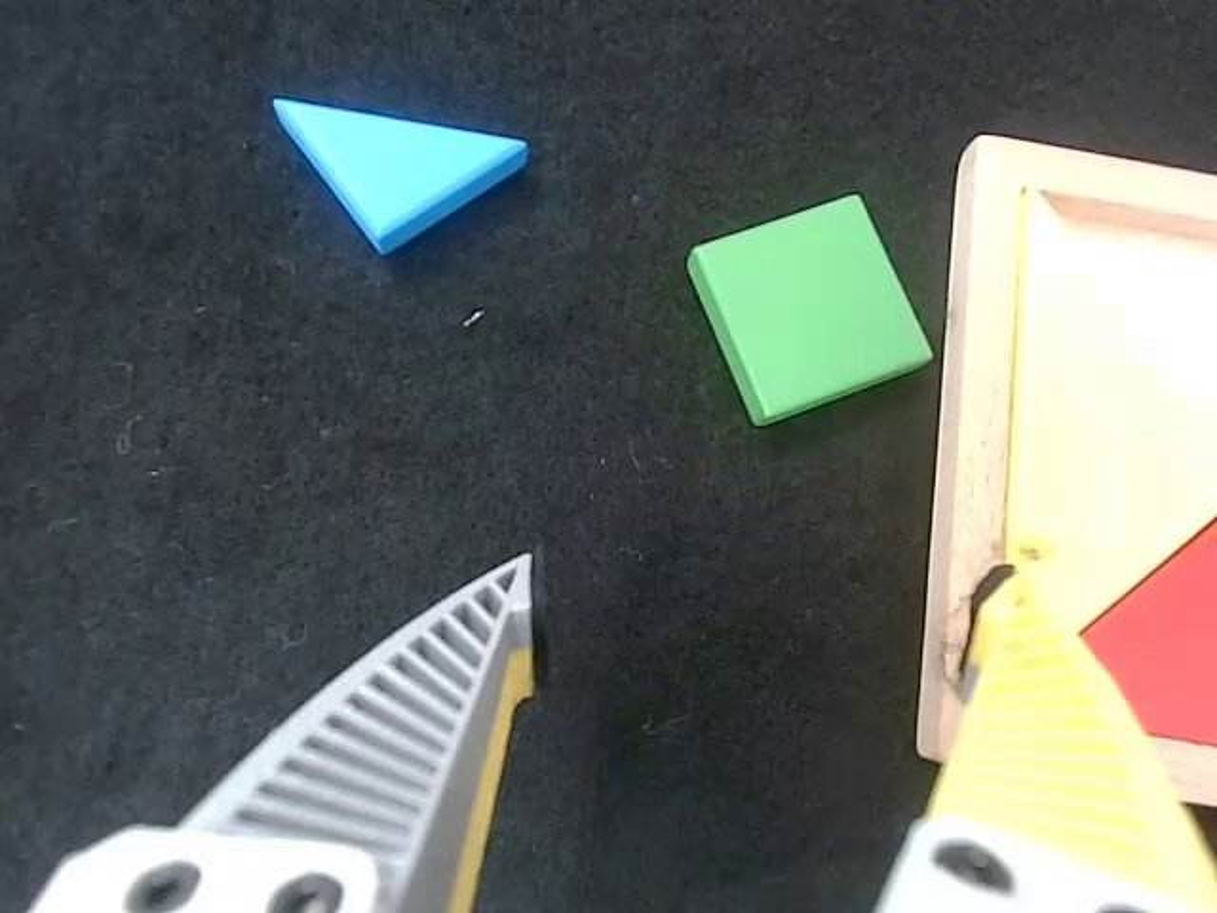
Starting above the light-blue triangle, does the gripper need to move right in the image to reach the green square?
Answer: Yes.
If the light-blue triangle tows the green square behind it, which way is the pair heading in the image, left or right?
Answer: Left.
If pixels are streamed from the bottom row upward, does the green square arrive before the light-blue triangle?
Answer: Yes.
